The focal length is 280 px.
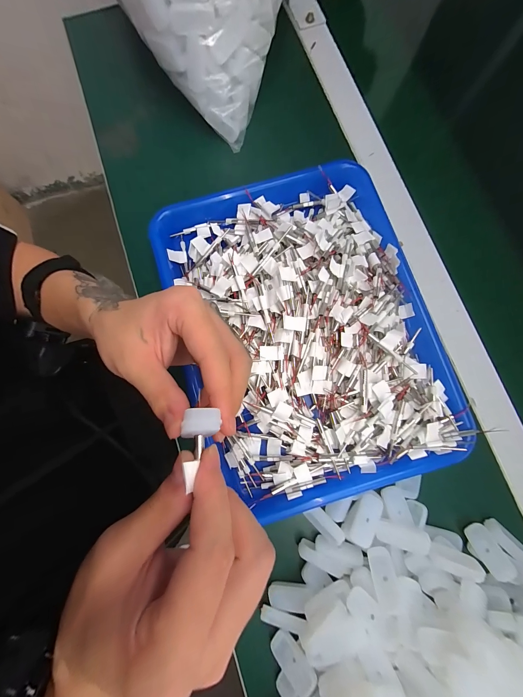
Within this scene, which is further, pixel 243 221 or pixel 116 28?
pixel 116 28

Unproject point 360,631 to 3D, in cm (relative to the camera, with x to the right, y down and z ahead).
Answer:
(7.8, 22.5, 21.9)

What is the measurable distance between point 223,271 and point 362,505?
26.4 centimetres

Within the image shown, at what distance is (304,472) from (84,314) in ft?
0.754

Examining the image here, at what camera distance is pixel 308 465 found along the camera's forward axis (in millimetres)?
268

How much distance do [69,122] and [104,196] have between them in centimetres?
25.0

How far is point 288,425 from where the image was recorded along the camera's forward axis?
0.266m

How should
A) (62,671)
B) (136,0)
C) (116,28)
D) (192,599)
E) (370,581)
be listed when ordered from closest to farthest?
(192,599) < (62,671) < (370,581) < (136,0) < (116,28)

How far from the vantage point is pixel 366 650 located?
21.4cm

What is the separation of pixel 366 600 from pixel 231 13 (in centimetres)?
54.5

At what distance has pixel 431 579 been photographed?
0.767 feet

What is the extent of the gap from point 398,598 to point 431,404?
0.158 meters

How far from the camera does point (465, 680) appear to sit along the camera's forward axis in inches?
7.42

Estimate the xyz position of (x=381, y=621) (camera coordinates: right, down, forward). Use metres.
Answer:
(0.094, 0.216, 0.218)

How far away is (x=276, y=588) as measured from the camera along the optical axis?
252 millimetres

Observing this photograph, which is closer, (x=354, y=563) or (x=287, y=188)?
(x=354, y=563)

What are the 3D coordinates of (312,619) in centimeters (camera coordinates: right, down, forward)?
(4.2, 22.0, 22.4)

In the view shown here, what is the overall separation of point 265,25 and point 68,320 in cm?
36.8

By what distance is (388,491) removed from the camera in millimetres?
267

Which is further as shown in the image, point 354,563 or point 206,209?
point 206,209

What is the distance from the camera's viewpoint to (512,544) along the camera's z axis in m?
0.251

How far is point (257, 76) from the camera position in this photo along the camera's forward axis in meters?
0.318

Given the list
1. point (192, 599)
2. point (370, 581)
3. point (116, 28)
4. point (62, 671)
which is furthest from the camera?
point (116, 28)
